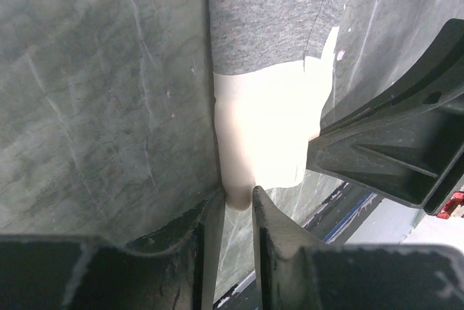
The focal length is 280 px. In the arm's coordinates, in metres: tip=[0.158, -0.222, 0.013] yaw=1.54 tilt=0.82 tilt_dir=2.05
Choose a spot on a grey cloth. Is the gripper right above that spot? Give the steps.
Grey cloth: pixel (267, 32)
Spot straight below the gripper: (235, 189)
Offset right in the picture ≈ 0.010 m
Offset up in the picture ≈ 0.077 m
Picture right, in the arm's axes = (cos(yaw), sin(yaw)) = (cos(1.54), sin(1.54)) = (0.031, 1.000)
Picture up, in the arm's axes = (-sin(yaw), cos(yaw)) = (-1.000, 0.031)
Move = offset right · picture right + offset up · picture up = 0.010 · (0.031, 1.000) + 0.077 · (-1.000, 0.031) = (-0.077, 0.012) m
Target = tip + move = (0.158, -0.222) + (-0.077, 0.012) = (0.081, -0.210) m
Length of the move = √((-0.077)² + 0.012²) = 0.078 m
Lined up (within 0.02 m)? 0.078 ≥ 0.02, so no
